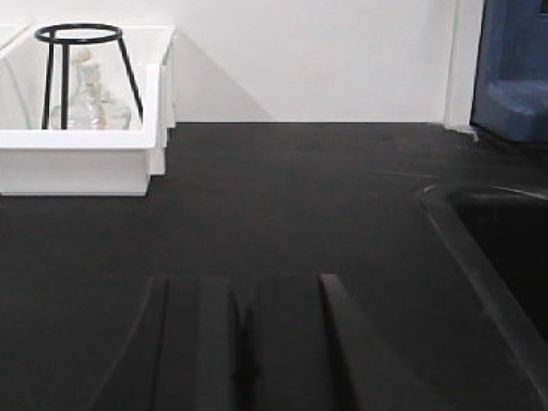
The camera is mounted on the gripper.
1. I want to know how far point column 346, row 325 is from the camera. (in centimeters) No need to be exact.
The depth is 10 cm.
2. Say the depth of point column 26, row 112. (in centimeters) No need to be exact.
I'd say 70 cm.
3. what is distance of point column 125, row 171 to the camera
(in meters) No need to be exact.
Depth: 0.63 m.
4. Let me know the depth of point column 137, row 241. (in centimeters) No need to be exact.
Its depth is about 57 cm.
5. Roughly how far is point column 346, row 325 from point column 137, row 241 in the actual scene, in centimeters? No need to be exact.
roughly 48 cm
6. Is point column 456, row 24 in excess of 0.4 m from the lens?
yep
